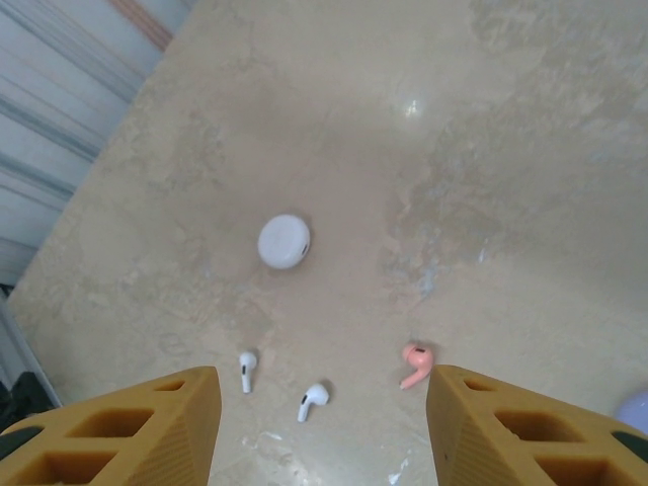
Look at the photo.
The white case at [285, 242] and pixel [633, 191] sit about 25.1 cm from each other.
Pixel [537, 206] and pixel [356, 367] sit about 17.3 cm from each other.
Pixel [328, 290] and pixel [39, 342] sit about 41.4 cm from each other.
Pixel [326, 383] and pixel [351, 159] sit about 19.6 cm from each other.
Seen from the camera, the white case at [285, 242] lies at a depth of 34.6 cm.
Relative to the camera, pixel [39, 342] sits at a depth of 50.5 cm.
